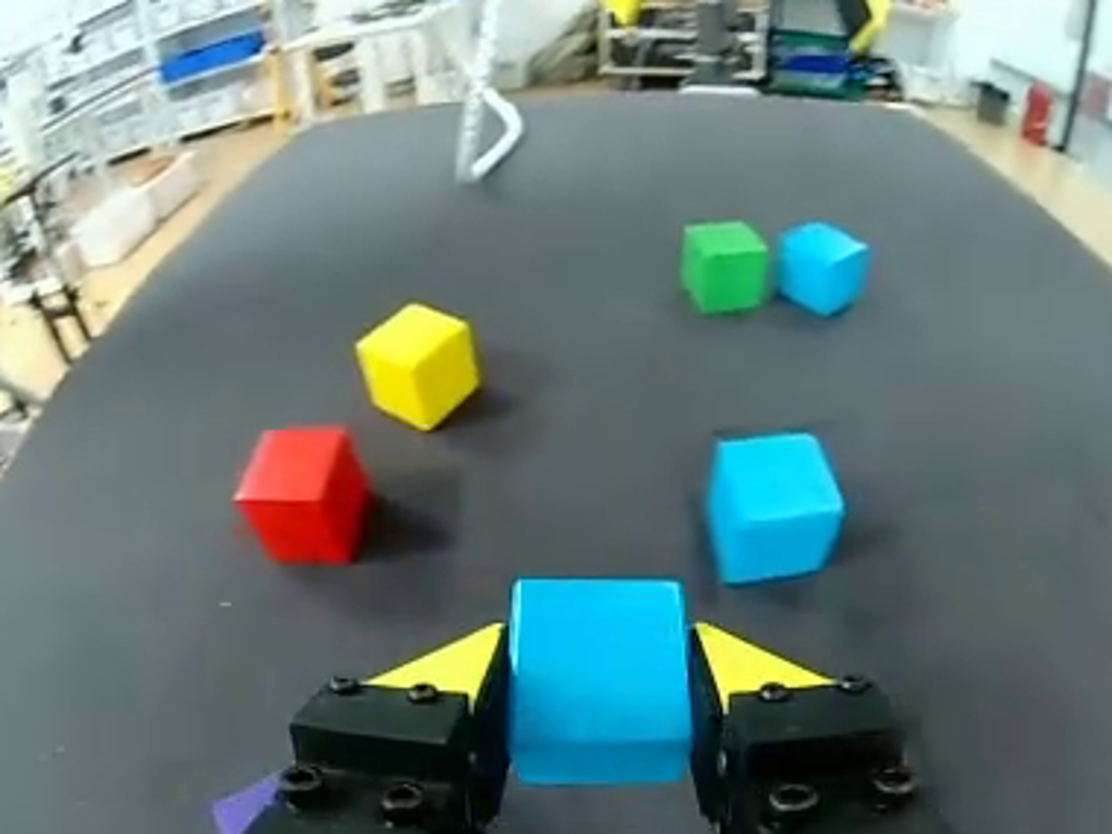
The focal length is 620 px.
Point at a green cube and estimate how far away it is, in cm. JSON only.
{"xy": [724, 256], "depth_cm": 26.0}
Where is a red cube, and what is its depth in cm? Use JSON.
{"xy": [299, 496], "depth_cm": 15.6}
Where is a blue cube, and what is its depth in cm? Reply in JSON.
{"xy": [598, 648], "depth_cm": 9.4}
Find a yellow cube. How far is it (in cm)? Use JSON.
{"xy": [417, 358], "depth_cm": 20.2}
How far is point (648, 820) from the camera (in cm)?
12.1
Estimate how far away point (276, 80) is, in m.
3.247
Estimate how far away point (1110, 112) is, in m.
2.739
